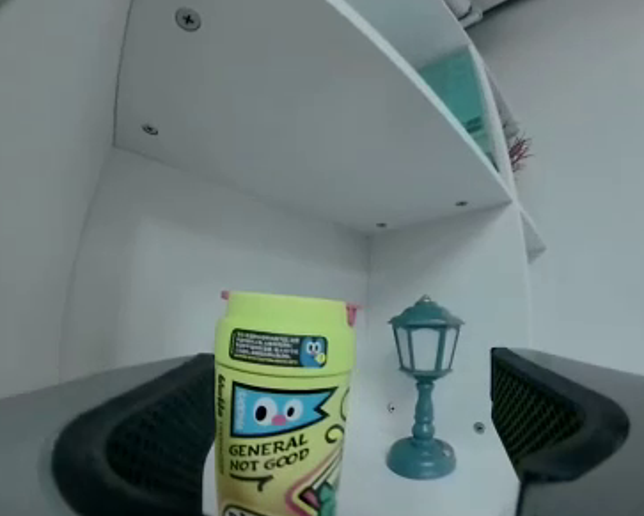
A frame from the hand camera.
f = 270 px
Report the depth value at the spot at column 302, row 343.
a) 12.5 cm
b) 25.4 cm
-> a
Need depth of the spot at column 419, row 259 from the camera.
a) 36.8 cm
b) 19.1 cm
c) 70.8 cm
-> a
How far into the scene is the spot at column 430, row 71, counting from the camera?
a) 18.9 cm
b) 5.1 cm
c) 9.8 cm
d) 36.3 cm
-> d
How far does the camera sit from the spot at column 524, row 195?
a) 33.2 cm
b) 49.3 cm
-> b
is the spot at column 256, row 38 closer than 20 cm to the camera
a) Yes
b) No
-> a
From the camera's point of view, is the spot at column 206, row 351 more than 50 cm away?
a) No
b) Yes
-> a
